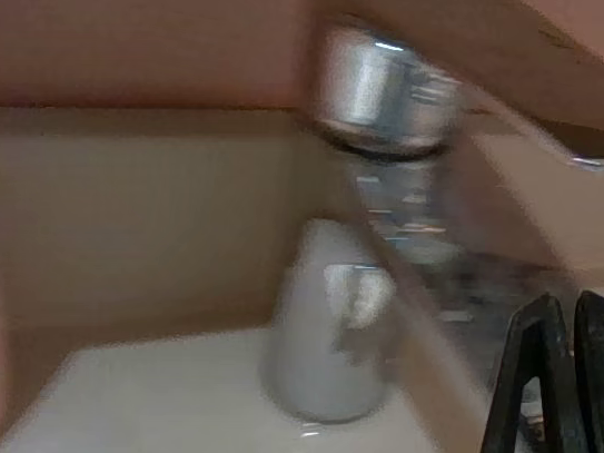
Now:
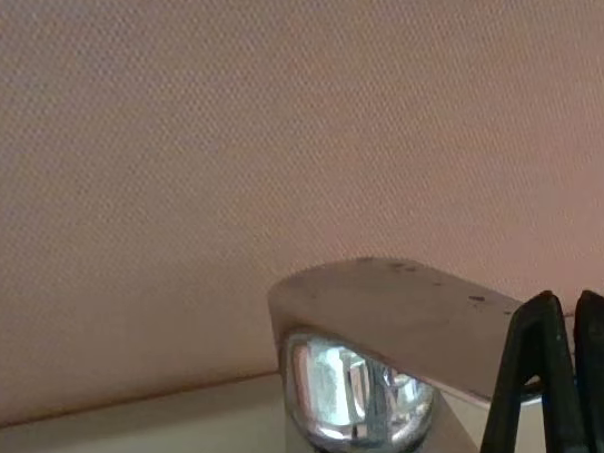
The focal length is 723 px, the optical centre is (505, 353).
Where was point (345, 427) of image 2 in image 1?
[367, 126]
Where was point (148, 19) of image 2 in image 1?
out of view
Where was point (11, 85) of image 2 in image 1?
out of view
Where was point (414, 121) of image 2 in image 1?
out of view
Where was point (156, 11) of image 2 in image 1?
out of view
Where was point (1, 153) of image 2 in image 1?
out of view
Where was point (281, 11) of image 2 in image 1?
out of view
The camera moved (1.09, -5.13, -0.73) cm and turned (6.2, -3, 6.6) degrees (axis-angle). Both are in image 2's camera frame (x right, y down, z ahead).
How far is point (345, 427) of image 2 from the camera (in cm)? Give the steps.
Same point in image 1: (367, 126)
Lens distortion: small
Without the rotation = (367, 126) rotated by (-6.2, 3, -6.6) degrees = (389, 225)
Parallax in y = 225 - 427 = -202 px
Pixels from centre = 225 - 353 = -128 px
Depth = (focal length · move down - pixels from centre · move ahead) / parallax = (723 · (-5.13) - (-128) · (-0.73)) / (-202) = (-3708.99 - 93.44) / (-202) = -3802.43 / (-202) = 18.8 cm
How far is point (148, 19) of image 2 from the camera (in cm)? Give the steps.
Same point in image 1: out of view, so can't triangulate
Depth by eye ≈ 16.3 cm
